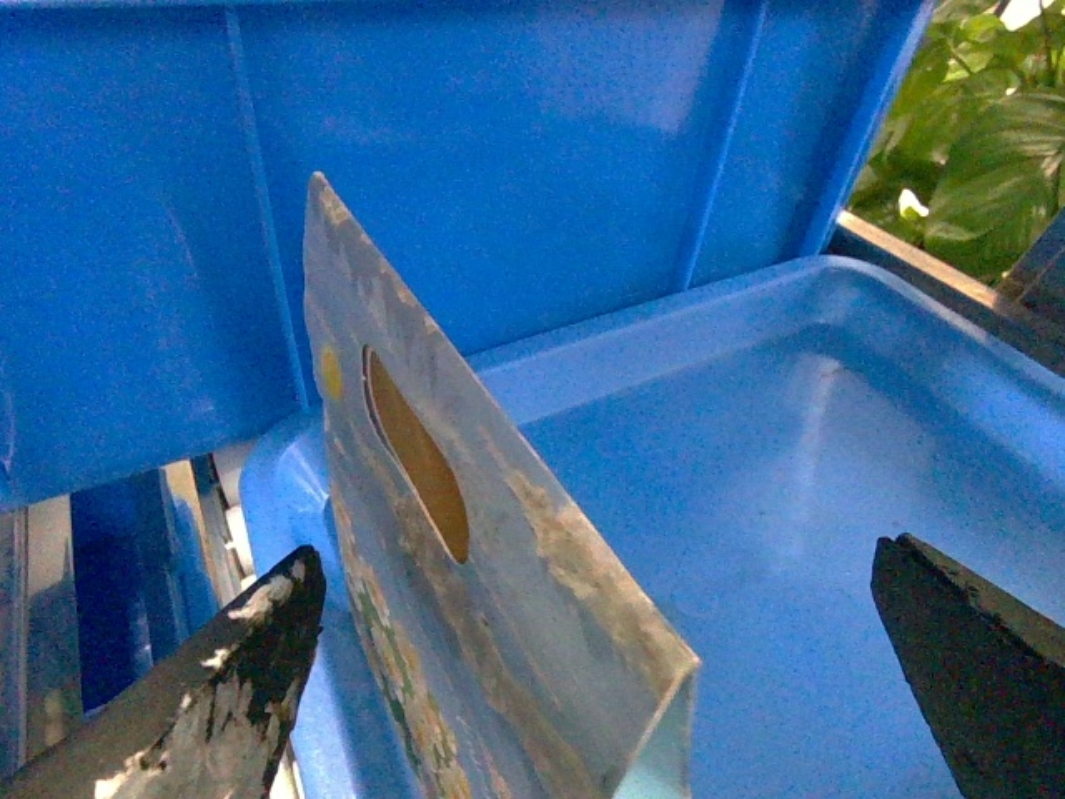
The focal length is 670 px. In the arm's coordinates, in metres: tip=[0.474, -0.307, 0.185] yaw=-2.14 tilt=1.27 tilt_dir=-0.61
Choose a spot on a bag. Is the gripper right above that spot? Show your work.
Bag: at (501, 566)
Going straight down, the gripper lands at: (535, 786)
Error right in the picture ≈ -0.016 m
Error up in the picture ≈ -0.005 m (measured in the arm's xy plane; from this camera angle, the point appears above the landing spot)
Picture right, in the arm's axes = (cos(yaw), sin(yaw)) = (cos(-2.14), sin(-2.14)) = (-0.539, -0.842)
Picture up, in the arm's axes = (-sin(yaw), cos(yaw)) = (0.842, -0.539)
Move = error right * picture right + error up * picture up = -0.016 * (-0.539, -0.842) + (-0.005) * (0.842, -0.539) = (0.004, 0.016) m
Goal = tip + move = (0.474, -0.307) + (0.004, 0.016) = (0.478, -0.291) m
Distance to move = sqrt(0.004^2 + 0.016^2) = 0.016 m
Lined up (within 0.02 m)? 0.016 < 0.02, so yes
